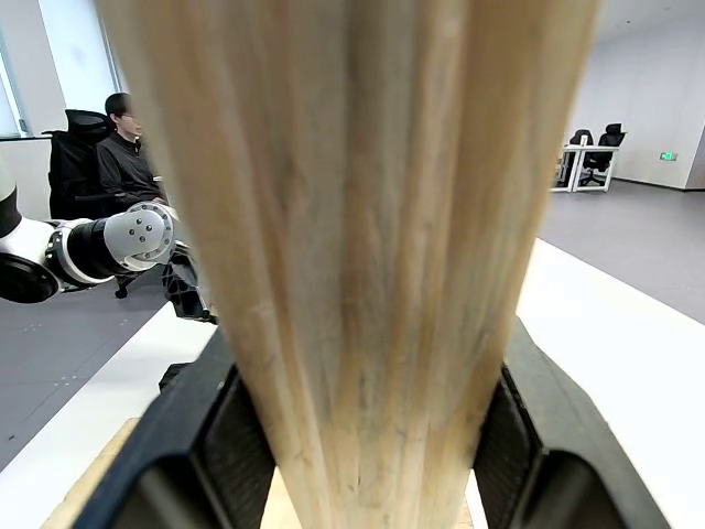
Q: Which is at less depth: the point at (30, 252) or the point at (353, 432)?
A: The point at (353, 432)
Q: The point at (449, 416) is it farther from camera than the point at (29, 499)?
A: No
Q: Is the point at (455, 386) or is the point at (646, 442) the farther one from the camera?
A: The point at (646, 442)
